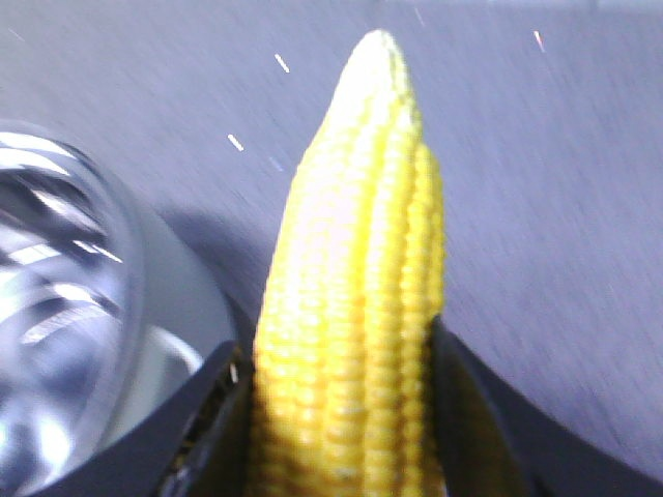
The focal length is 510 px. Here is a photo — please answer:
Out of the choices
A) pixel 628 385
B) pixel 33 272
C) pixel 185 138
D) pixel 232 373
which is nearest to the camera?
pixel 232 373

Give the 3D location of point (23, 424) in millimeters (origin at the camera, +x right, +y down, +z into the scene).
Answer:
(-172, 105, 289)

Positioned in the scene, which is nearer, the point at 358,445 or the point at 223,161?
the point at 358,445

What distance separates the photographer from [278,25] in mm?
528

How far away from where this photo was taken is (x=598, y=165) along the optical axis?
0.37m

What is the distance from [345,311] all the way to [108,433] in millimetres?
136

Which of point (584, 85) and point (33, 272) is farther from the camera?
point (584, 85)

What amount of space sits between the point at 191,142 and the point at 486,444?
0.43m

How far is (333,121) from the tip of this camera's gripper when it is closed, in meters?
0.06

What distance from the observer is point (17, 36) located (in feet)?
1.99

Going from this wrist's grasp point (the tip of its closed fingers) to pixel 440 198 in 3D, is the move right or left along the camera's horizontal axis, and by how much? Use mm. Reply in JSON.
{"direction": "right", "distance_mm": 25}

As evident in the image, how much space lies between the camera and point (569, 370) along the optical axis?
0.30m

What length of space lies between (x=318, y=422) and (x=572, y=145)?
35.9cm

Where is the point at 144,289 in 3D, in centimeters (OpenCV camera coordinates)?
(-7.7, 2.2, 21.4)

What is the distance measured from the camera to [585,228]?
1.128 feet

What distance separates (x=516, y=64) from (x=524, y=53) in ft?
0.05

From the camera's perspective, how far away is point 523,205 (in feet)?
1.19

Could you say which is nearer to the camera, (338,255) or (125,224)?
(338,255)

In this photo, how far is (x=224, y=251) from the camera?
1.282ft

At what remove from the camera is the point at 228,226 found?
15.84 inches

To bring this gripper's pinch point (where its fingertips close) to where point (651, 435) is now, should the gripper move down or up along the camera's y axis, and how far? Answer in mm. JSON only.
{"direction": "down", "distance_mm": 74}

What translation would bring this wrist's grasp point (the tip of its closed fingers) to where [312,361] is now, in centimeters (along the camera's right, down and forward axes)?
(-0.6, -0.9, -2.2)

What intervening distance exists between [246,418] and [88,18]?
25.50 inches

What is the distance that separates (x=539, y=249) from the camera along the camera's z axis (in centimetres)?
34.2

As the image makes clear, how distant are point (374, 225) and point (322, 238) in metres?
0.01

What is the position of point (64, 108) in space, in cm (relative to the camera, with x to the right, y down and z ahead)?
(-26.6, -13.0, 51.9)

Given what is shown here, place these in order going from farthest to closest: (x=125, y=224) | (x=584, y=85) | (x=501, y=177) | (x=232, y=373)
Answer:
1. (x=584, y=85)
2. (x=501, y=177)
3. (x=125, y=224)
4. (x=232, y=373)
